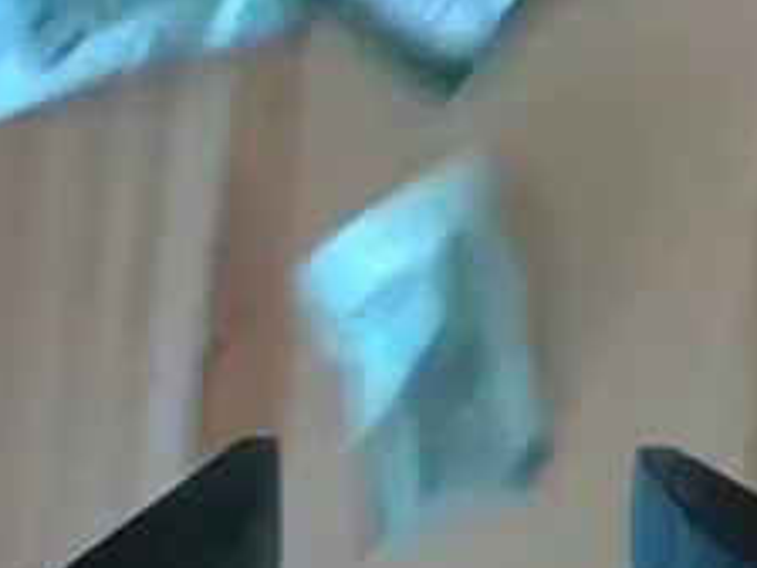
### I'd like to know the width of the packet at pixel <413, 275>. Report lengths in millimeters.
33 millimeters

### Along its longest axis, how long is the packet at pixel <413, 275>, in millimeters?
57 millimeters

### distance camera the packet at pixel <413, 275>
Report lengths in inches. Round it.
7 inches

